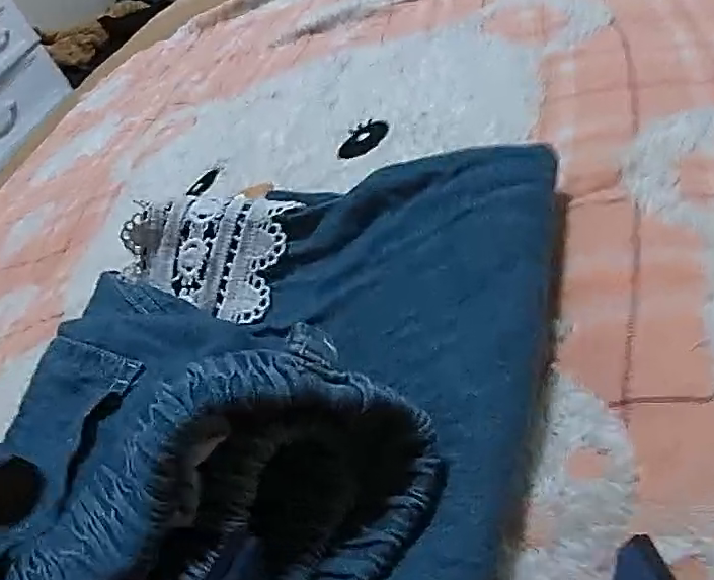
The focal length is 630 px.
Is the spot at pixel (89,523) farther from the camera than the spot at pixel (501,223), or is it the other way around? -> The spot at pixel (501,223)
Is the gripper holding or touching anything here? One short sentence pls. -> I can't tell, because no gripper is clearly visible in the view.
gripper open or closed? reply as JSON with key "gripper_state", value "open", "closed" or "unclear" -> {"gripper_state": "unclear"}
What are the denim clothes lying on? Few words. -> a fluffy pink and white blanket
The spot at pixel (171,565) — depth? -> 4.4 in
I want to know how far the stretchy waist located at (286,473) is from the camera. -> 5.1 in
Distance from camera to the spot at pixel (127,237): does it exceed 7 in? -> Yes
